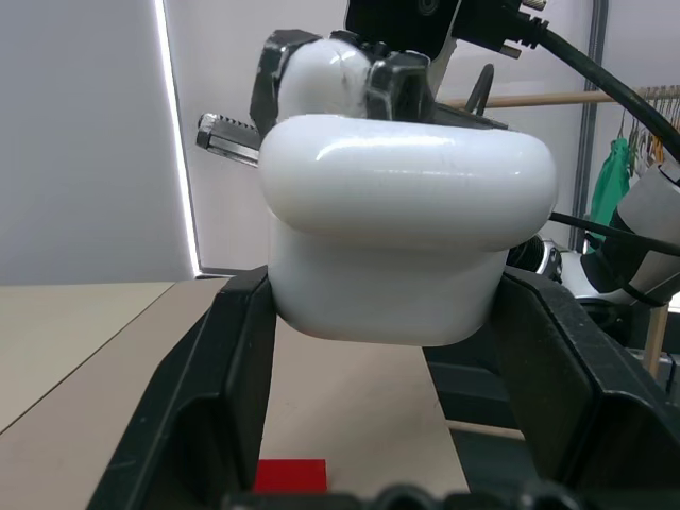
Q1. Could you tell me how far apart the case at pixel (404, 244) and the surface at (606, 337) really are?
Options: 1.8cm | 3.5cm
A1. 3.5cm

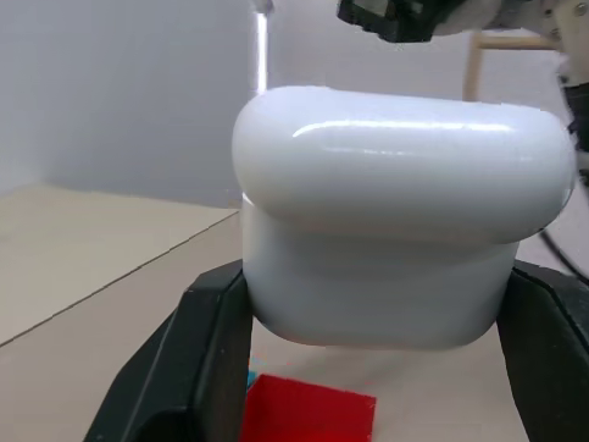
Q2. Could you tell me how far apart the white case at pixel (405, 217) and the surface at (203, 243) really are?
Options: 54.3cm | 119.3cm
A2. 54.3cm

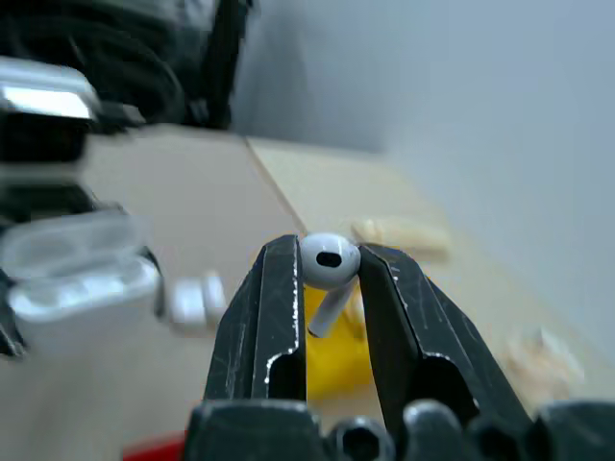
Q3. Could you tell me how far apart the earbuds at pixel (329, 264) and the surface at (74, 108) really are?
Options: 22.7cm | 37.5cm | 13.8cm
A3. 13.8cm

